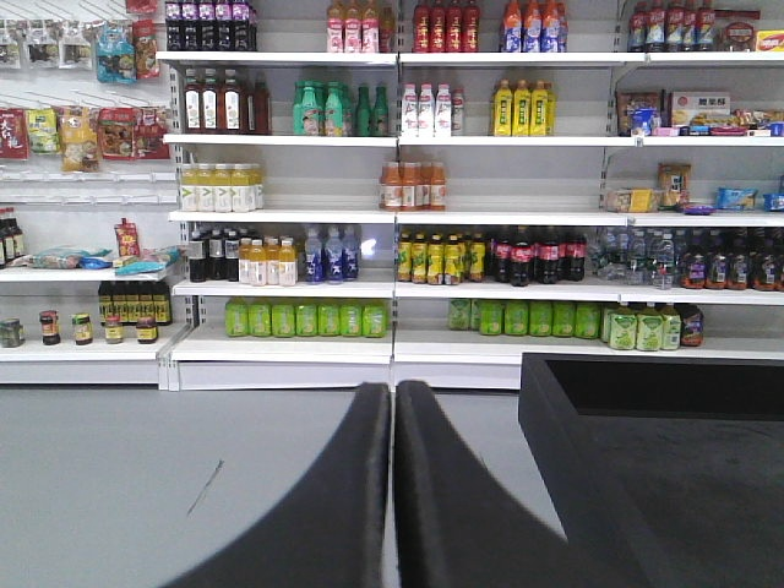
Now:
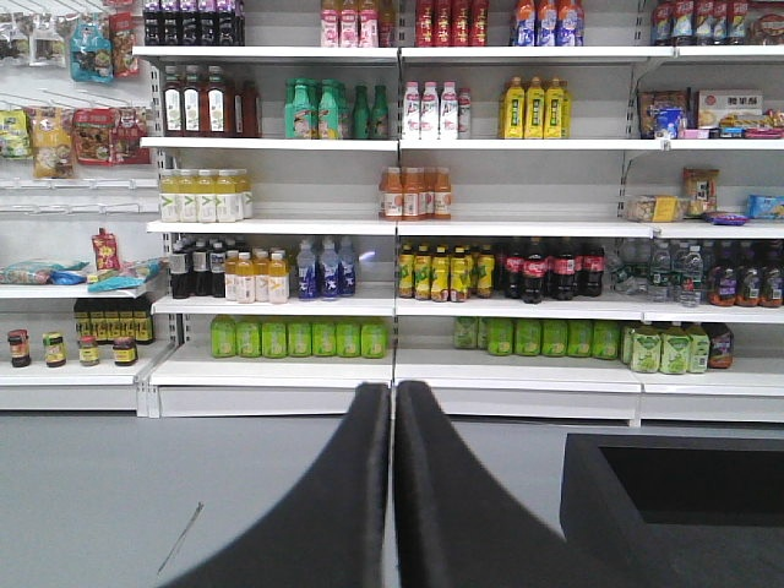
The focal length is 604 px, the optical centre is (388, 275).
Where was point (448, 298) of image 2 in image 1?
[443, 281]
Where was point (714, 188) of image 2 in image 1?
[687, 181]
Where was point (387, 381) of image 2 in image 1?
[387, 359]
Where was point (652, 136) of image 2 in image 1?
[628, 134]
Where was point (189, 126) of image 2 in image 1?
[207, 124]
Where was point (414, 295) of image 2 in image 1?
[412, 279]
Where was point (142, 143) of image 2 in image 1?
[164, 140]
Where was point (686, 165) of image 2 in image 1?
[661, 161]
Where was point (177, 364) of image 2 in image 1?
[194, 342]
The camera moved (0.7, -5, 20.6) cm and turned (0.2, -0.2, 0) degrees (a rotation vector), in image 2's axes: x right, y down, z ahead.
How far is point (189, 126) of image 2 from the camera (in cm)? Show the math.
In image 1: (207, 124)
Lens distortion: small
With the camera's turn undone = (207, 124) rotated by (-0.2, 0.2, 0) degrees = (209, 126)
Parallax in x = 209 - 189 = 20 px
Pixels from centre = 209 - 388 = -179 px
Depth = (focal length · move right - pixels from centre · move ahead) / parallax = (604 · 0.7 - (-179) · 20.6) / 20 = (422.8 - (-3687.4)) / 20 = 4110.2 / 20 = 205.5 cm
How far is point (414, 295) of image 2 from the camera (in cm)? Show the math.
In image 1: (412, 279)
Lens distortion: small
With the camera's turn undone = (412, 279) rotated by (-0.2, 0.2, 0) degrees = (414, 281)
Parallax in y = 281 - 295 = -14 px
Pixels from centre = 281 - 275 = 6 px
Depth = (focal length · move down - pixels from centre · move ahead) / parallax = (604 · (-5) - 6 · 20.6) / (-14) = (-3020 - 123.6) / (-14) = -3143.6 / (-14) = 224.5 cm
